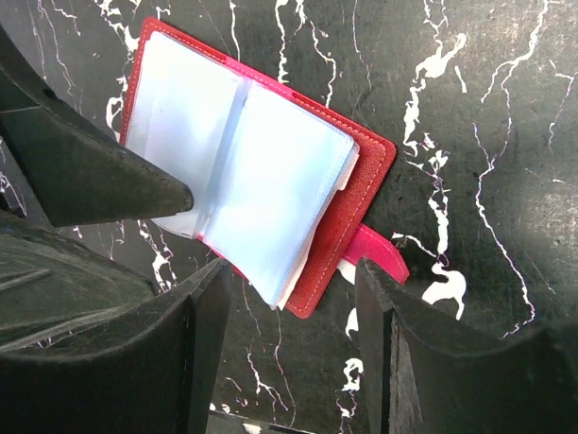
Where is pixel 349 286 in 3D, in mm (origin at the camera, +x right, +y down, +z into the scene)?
(32, 36, 212)

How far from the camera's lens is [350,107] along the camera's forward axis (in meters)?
0.19

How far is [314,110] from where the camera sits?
19.5 cm

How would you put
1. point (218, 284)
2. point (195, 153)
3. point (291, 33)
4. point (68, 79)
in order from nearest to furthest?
point (218, 284) < point (291, 33) < point (195, 153) < point (68, 79)

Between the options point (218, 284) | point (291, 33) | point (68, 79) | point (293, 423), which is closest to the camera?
point (218, 284)

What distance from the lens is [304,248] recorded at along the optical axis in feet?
0.65

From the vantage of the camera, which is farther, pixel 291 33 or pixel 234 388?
pixel 234 388

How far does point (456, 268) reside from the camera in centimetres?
18.3

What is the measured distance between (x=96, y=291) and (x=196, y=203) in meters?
0.09

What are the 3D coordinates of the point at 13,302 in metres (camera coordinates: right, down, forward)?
(-0.094, 0.029, 0.144)

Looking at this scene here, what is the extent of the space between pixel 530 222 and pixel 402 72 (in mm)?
83

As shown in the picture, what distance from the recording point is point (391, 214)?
0.19 meters

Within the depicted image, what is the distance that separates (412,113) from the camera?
17.7cm

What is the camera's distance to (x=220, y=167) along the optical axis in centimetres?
22.2

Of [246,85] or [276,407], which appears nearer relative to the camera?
[246,85]

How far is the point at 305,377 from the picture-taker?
0.24m

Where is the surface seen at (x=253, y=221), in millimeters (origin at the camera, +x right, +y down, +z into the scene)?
(-18, 2, 216)

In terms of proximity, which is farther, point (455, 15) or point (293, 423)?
point (293, 423)

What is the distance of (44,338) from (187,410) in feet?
0.26

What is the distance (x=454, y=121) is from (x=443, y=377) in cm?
14.2

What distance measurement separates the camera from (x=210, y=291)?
117 millimetres

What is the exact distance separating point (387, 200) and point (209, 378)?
4.54 inches

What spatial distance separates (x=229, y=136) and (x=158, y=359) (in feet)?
0.51
